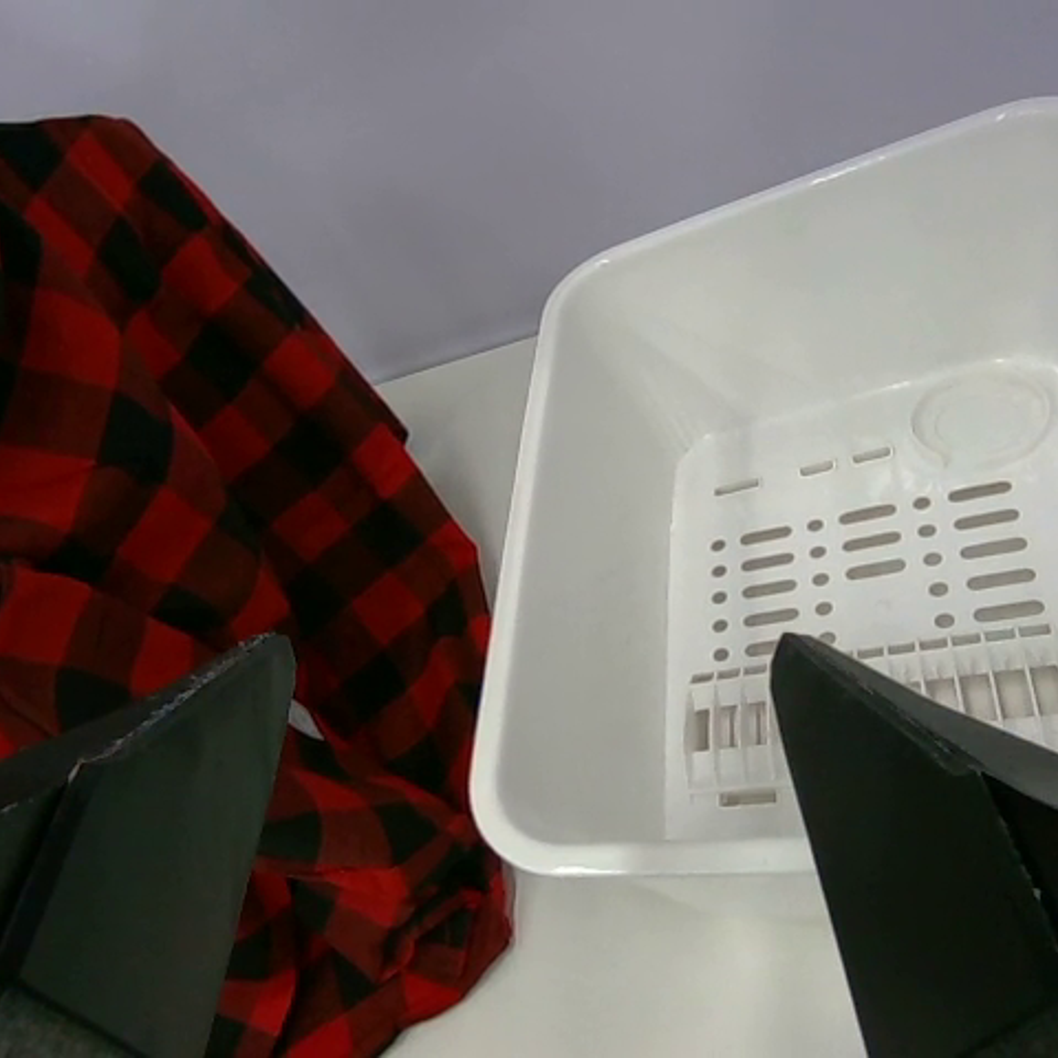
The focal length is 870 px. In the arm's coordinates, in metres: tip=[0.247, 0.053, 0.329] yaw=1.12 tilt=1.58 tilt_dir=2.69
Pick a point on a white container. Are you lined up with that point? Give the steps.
White container: at (898, 406)
Where the gripper would land if lowered straight down: (875, 1002)
Offset right in the image: about 0.092 m
Offset up in the image: about 0.310 m
Image right, in the arm's axes = (cos(yaw), sin(yaw)) = (cos(1.12), sin(1.12)) = (0.436, 0.900)
Image up, in the arm's axes = (-sin(yaw), cos(yaw)) = (-0.900, 0.436)
Move = offset right * image right + offset up * image up = 0.092 * (0.436, 0.900) + 0.310 * (-0.900, 0.436) = (-0.239, 0.218) m
New position = tip + move = (0.247, 0.053) + (-0.239, 0.218) = (0.008, 0.271) m
Length of the move = sqrt((-0.239)^2 + 0.218^2) = 0.323 m
Lined up (within 0.02 m)? 0.323 >= 0.02, so no
